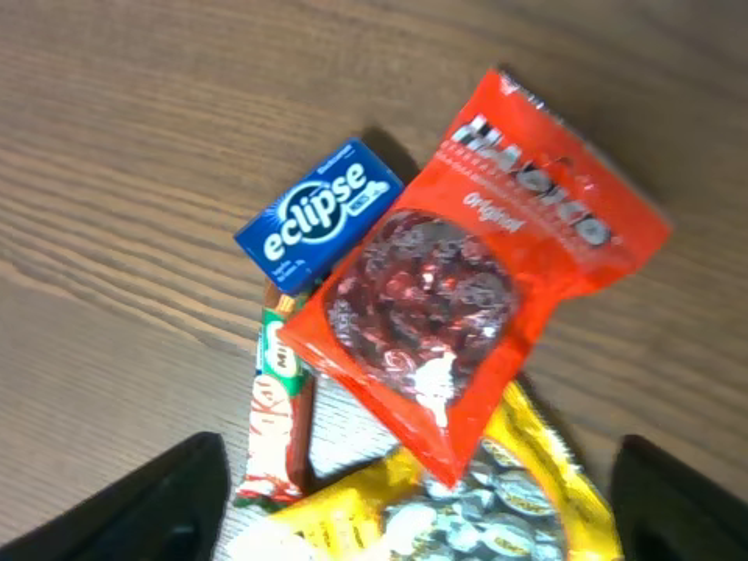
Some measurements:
- Because of the red bag located at [521, 225], which side of the frame is the risky lane, right or left?
- Right
- Which way should the red bag located at [521, 225] slide to get closer to the centre of the photo, left or right?
- Left
